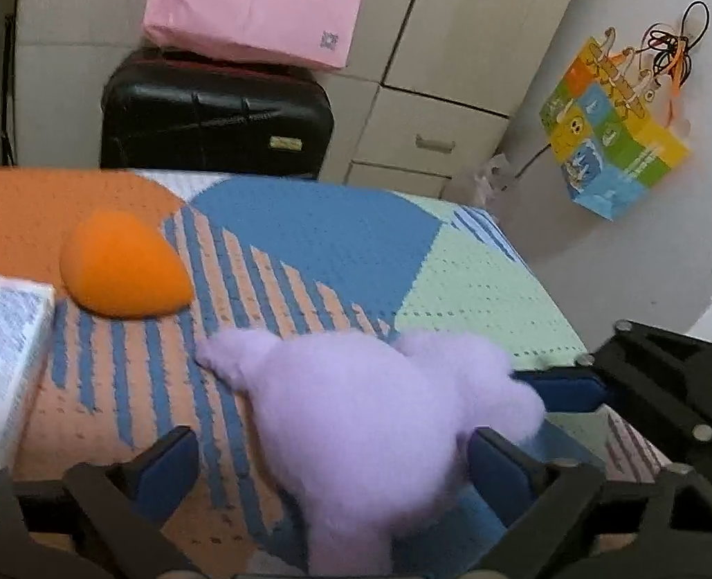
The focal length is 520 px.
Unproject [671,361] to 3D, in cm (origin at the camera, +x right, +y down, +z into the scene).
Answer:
(12.1, 2.6, 17.0)

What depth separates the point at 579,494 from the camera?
3.26 inches

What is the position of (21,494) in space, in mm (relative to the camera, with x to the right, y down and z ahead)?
(-60, 37, 74)

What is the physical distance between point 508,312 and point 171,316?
0.579 feet

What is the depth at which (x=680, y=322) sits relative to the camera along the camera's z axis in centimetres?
68.1

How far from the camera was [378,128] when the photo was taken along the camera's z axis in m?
1.036

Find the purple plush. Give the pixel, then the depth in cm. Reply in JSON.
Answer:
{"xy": [364, 433], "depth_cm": 14.1}

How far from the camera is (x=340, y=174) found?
1094 millimetres

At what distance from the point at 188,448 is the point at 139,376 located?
0.182 ft

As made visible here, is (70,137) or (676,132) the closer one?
(676,132)

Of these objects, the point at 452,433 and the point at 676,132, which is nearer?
the point at 452,433

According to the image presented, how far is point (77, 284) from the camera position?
0.167 m

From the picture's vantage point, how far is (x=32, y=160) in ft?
2.733

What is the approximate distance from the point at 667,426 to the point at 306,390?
12.1cm

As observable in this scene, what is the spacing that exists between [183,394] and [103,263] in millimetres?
54

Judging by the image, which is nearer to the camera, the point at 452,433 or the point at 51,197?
the point at 452,433

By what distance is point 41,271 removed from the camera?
0.610ft

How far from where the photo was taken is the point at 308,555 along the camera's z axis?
0.144m
